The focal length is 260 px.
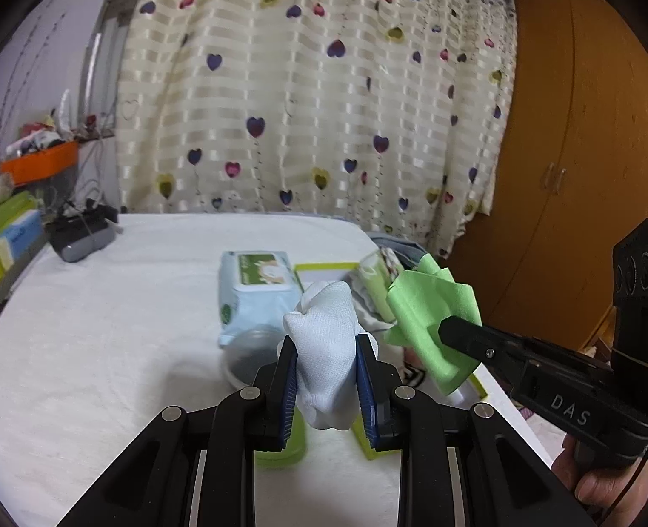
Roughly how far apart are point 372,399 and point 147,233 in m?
0.53

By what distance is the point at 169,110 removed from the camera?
0.51 m

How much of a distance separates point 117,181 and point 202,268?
40.6cm

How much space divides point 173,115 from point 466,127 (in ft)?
3.18

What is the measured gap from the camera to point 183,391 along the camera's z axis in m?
0.21

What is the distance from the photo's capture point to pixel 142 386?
198 mm

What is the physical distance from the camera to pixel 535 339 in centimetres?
13.0

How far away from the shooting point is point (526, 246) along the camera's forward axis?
75.0cm

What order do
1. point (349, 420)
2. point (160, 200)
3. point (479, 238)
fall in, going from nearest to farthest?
point (349, 420) → point (160, 200) → point (479, 238)

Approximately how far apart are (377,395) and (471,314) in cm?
9.5

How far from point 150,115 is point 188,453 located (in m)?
0.71

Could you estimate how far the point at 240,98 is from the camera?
60.0cm

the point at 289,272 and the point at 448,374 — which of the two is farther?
the point at 289,272

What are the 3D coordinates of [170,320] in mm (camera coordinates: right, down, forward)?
(-193, 69, 283)

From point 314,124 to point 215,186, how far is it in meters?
0.34

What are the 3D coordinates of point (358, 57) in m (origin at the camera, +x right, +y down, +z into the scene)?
(0.099, -0.595, 0.578)

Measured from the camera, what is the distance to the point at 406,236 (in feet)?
3.32

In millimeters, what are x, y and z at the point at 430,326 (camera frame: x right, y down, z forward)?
(67, 39, 151)

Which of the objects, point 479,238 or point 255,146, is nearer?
point 255,146

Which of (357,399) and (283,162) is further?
(283,162)

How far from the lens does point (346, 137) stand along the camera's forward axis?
731 mm

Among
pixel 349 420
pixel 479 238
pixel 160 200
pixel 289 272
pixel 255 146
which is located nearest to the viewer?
pixel 349 420

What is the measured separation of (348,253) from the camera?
0.52 m
